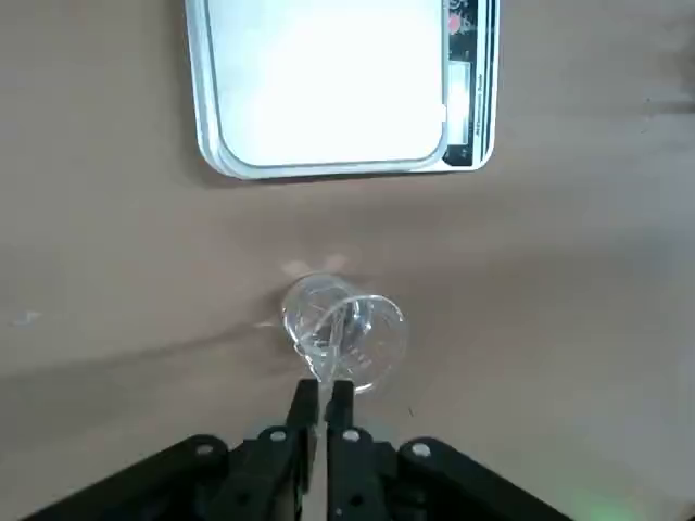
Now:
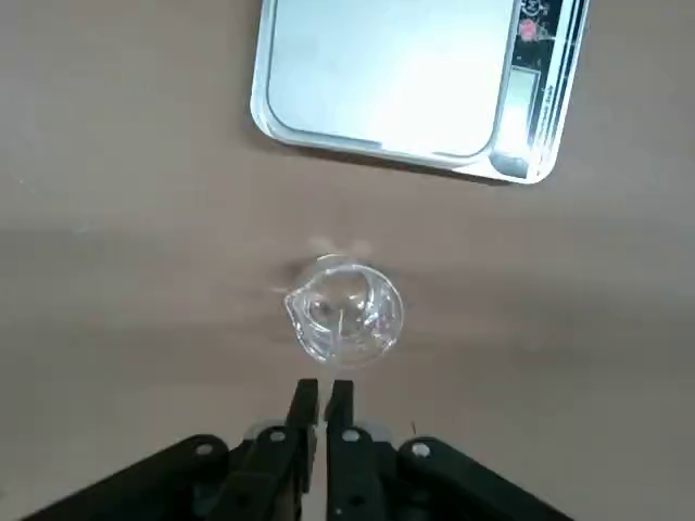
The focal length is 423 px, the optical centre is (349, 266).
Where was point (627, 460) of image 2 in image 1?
[578, 379]
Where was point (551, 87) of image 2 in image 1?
[480, 75]
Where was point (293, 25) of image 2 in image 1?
[233, 56]
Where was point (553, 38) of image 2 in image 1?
[475, 28]
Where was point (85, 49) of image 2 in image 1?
out of view
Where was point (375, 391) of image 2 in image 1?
[372, 388]
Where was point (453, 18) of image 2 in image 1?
[389, 25]
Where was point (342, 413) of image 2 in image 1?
on the gripper
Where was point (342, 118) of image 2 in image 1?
[302, 145]
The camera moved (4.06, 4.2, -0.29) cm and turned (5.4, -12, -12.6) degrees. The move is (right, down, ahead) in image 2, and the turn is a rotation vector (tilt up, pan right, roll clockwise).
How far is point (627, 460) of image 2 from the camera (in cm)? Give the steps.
Match in image 1: (578, 379)
Lens distortion: small
Corrected for the turn = (578, 379) rotated by (-5.4, 12, 12.6) degrees = (678, 512)
Disparity in y = 512 - 460 = 52 px
Pixels from centre = 512 - 266 = 246 px
Depth = (focal length * move down - pixels from centre * move ahead) / disparity = (423 * 4.2 - 246 * (-0.29)) / 52 = (1776.6 - (-71.34)) / 52 = 1847.94 / 52 = 35.5 cm
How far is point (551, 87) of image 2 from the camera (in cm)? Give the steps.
Match in image 1: (480, 75)
Lens distortion: small
Corrected for the turn = (480, 75) rotated by (-5.4, 12, 12.6) degrees = (616, 149)
Disparity in x = 616 - 551 = 65 px
Pixels from centre = 616 - 349 = 267 px
Depth = (focal length * move right - pixels from centre * move ahead) / disparity = (423 * 4.06 - 267 * (-0.29)) / 65 = (1717.38 - (-77.43)) / 65 = 1794.81 / 65 = 27.6 cm
